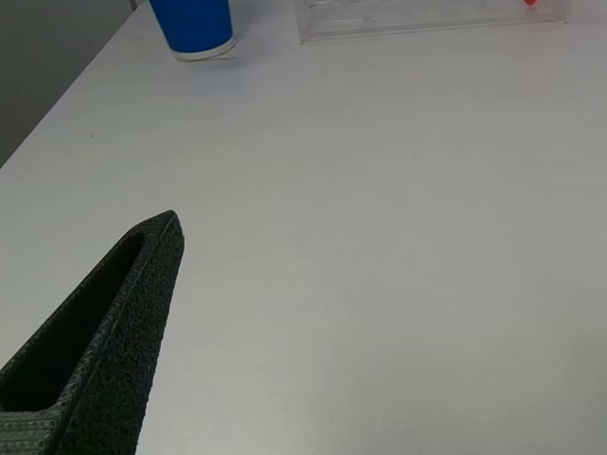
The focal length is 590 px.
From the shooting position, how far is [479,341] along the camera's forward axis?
0.838 ft

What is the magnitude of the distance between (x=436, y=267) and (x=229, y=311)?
0.352 feet

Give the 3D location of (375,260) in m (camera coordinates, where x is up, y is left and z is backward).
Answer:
(-0.017, -0.039, -0.307)

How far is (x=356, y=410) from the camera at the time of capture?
0.242 m

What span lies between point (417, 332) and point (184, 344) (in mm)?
111

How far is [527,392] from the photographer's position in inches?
9.12

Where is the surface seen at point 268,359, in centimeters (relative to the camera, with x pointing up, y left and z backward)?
(-6.1, 1.5, -27.1)

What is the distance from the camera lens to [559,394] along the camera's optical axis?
0.228 metres

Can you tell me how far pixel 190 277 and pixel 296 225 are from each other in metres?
0.065

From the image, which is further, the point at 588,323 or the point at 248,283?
the point at 248,283

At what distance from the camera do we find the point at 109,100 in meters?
0.507

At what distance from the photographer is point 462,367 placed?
247mm

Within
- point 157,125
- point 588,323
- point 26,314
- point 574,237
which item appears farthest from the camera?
point 157,125

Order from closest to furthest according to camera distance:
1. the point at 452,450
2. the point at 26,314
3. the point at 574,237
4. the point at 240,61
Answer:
the point at 452,450 < the point at 574,237 < the point at 26,314 < the point at 240,61

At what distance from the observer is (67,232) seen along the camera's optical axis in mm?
373

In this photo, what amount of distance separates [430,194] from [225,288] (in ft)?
0.423

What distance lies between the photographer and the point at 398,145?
38.6 cm

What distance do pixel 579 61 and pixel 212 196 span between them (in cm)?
29.9

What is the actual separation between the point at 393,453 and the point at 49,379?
16.9 cm

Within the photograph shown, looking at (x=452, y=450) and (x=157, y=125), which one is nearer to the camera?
(x=452, y=450)

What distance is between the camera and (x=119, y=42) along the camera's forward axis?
2.005 ft

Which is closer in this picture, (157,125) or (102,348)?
(102,348)

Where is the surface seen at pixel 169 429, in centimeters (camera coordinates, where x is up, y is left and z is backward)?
(-8.6, 5.6, -25.3)
